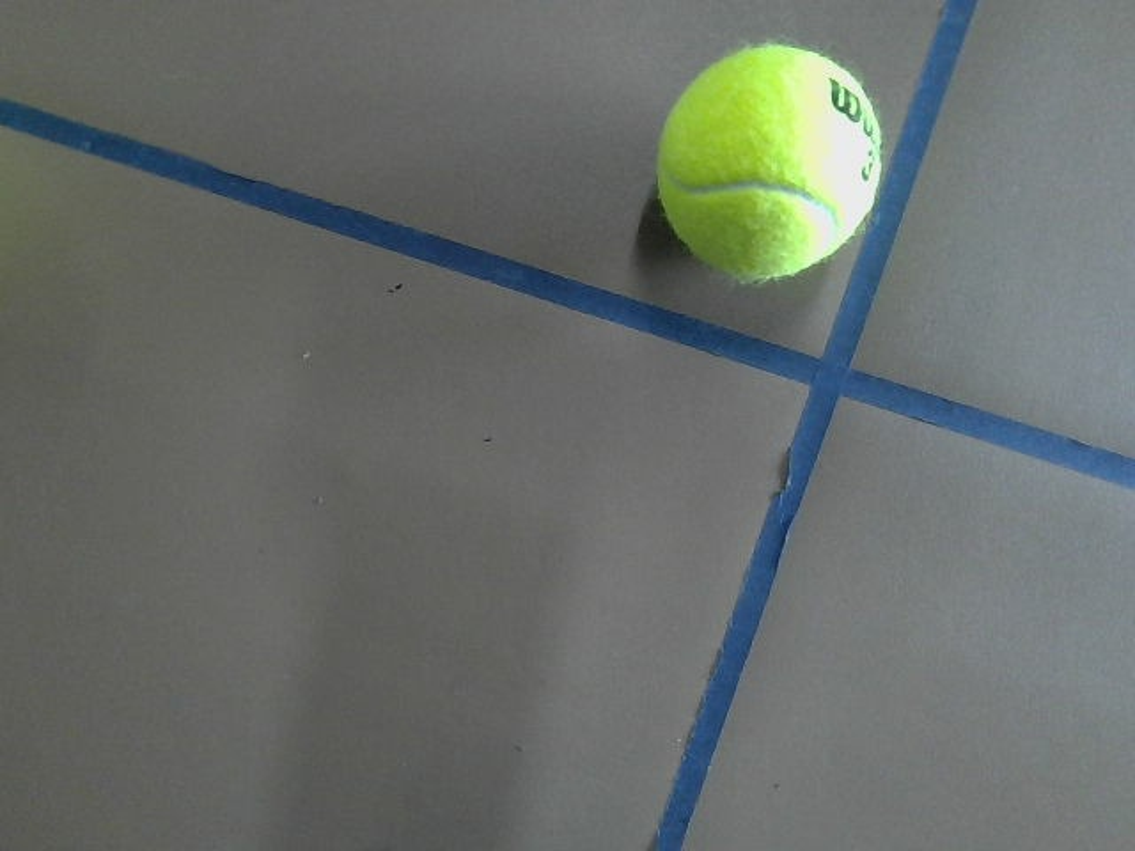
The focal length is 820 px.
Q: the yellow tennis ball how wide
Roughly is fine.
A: 65 mm or so.
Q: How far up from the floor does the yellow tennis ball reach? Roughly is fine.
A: I'd say 64 mm.
